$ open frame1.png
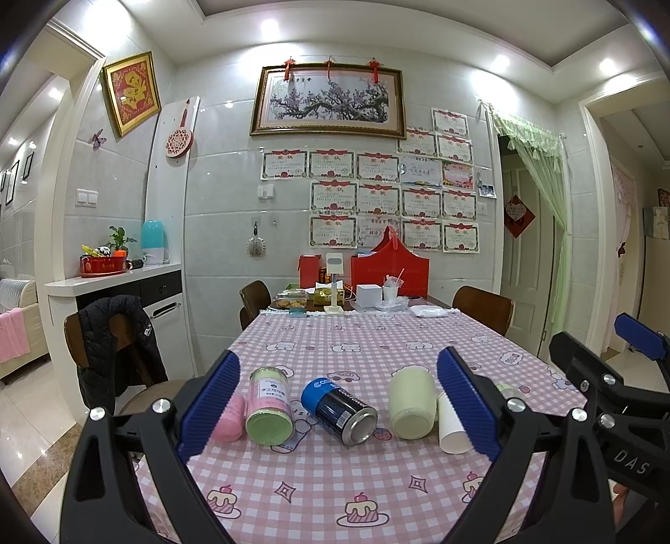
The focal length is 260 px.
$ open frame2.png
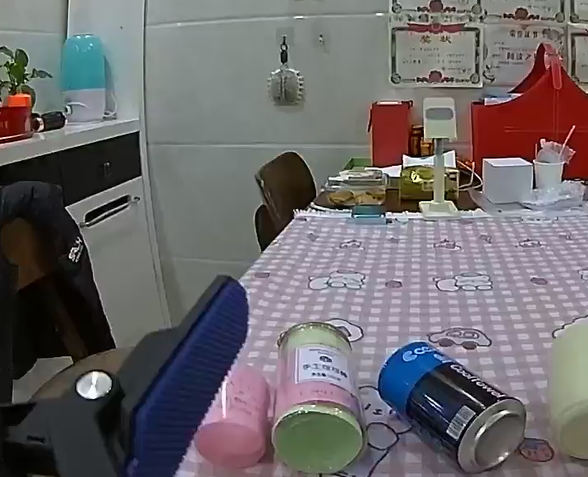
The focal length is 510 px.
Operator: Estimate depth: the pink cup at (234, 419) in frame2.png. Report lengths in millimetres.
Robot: Around 360 millimetres.
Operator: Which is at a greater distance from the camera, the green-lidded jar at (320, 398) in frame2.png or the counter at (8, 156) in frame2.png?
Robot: The more distant is the counter.
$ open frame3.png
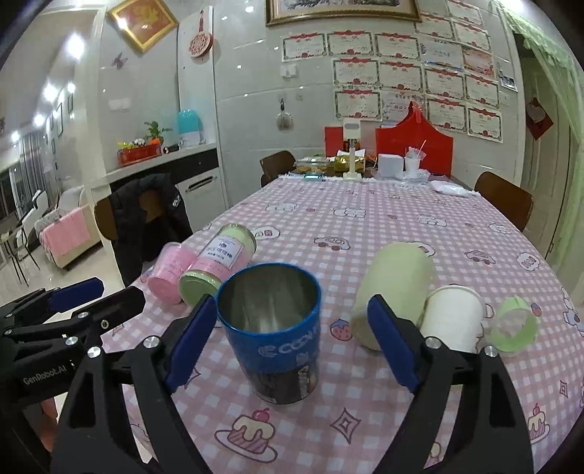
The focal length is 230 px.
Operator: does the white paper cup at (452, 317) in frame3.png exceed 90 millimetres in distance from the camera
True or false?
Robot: True
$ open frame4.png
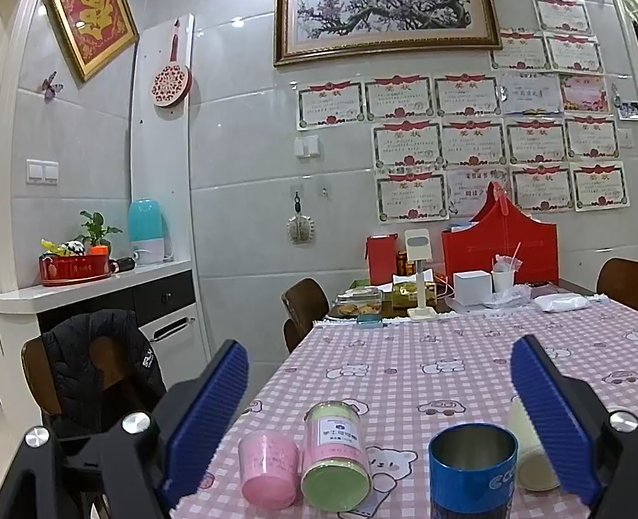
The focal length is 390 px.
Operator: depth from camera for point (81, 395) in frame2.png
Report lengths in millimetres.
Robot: It's roughly 81 millimetres from the lens.
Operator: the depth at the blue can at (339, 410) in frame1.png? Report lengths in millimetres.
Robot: Approximately 320 millimetres.
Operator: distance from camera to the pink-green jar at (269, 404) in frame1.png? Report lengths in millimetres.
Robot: Estimated at 314 millimetres.
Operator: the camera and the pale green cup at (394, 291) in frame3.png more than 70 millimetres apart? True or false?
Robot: True
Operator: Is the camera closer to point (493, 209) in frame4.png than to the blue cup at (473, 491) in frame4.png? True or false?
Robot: False
